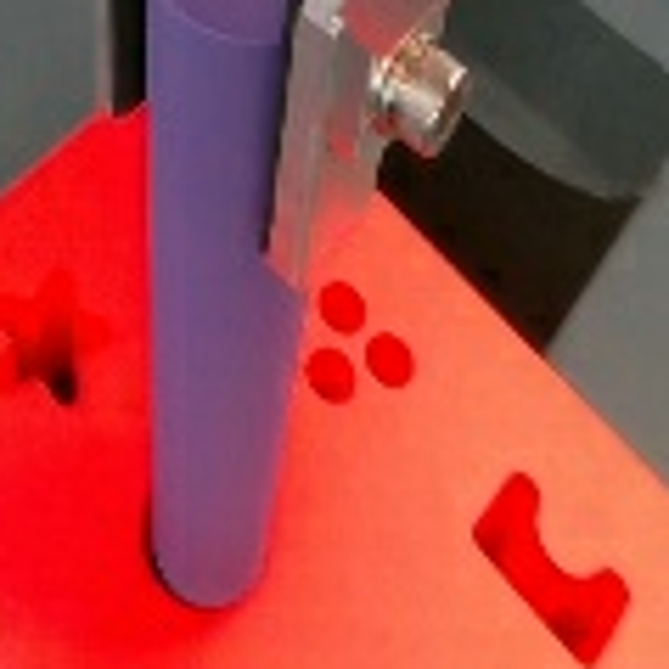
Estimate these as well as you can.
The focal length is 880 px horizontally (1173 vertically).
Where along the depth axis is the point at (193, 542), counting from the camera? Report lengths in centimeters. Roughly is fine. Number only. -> 21
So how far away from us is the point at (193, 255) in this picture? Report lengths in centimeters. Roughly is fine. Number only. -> 15
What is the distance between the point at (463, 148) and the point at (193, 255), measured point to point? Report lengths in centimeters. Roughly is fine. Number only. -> 20
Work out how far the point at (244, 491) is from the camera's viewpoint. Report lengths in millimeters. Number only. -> 201
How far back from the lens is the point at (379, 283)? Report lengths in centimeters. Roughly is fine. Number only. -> 29
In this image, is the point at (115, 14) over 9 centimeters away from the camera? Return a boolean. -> true
